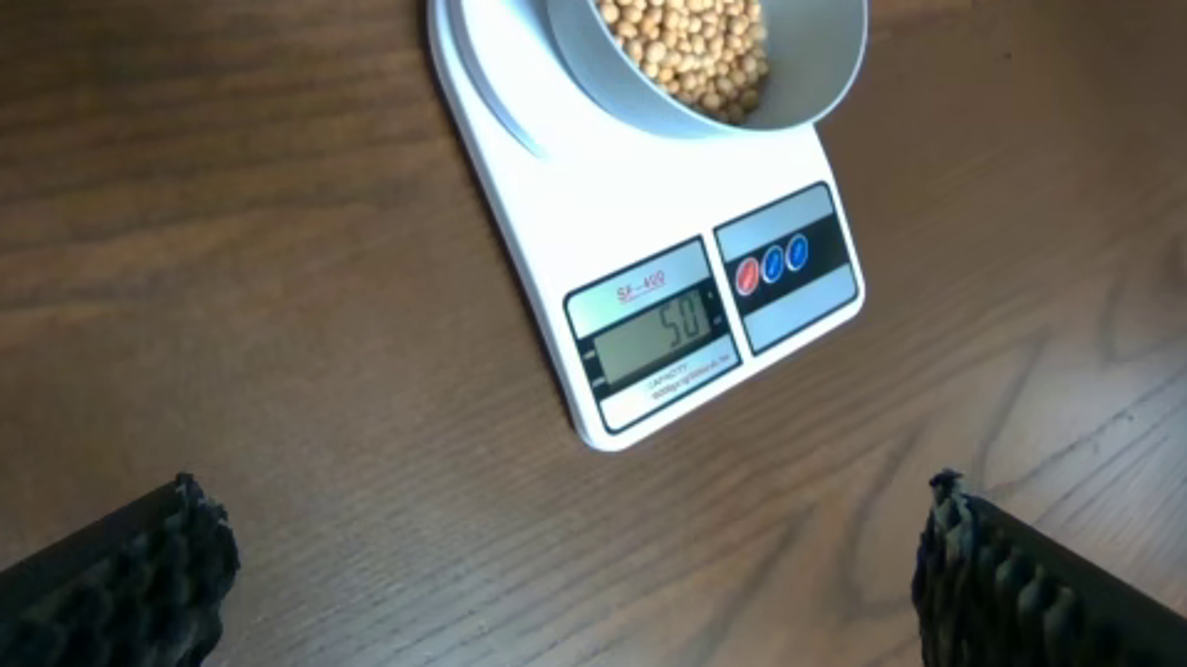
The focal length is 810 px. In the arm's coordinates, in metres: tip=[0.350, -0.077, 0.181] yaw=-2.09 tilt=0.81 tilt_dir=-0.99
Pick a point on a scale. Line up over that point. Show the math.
Scale: at (677, 236)
Going straight down, the gripper lands at: (321, 483)
Gap right in the picture ~ 0.122 m
Gap up in the picture ~ 0.094 m
Picture right, in the arm's axes = (cos(yaw), sin(yaw)) = (cos(-2.09), sin(-2.09)) = (-0.496, -0.868)
Picture up, in the arm's axes = (-sin(yaw), cos(yaw)) = (0.868, -0.496)
Move = gap right * picture right + gap up * picture up = 0.122 * (-0.496, -0.868) + 0.094 * (0.868, -0.496) = (0.021, -0.153) m
New position = tip + move = (0.350, -0.077) + (0.021, -0.153) = (0.371, -0.230) m
Distance to move = sqrt(0.021**2 + (-0.153)**2) = 0.154 m
Lined up already (within 0.02 m)? 0.154 >= 0.02, so no
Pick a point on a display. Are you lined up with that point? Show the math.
Display: at (670, 326)
Going straight down, the gripper lands at: (321, 483)
Gap right in the picture ~ 0.122 m
Gap up in the picture ~ 0.059 m
Picture right, in the arm's axes = (cos(yaw), sin(yaw)) = (cos(-2.09), sin(-2.09)) = (-0.496, -0.868)
Picture up, in the arm's axes = (-sin(yaw), cos(yaw)) = (0.868, -0.496)
Move = gap right * picture right + gap up * picture up = 0.122 * (-0.496, -0.868) + 0.059 * (0.868, -0.496) = (-0.009, -0.135) m
New position = tip + move = (0.350, -0.077) + (-0.009, -0.135) = (0.341, -0.212) m
Distance to move = sqrt((-0.009)**2 + (-0.135)**2) = 0.135 m
Lined up (within 0.02 m)? 0.135 >= 0.02, so no
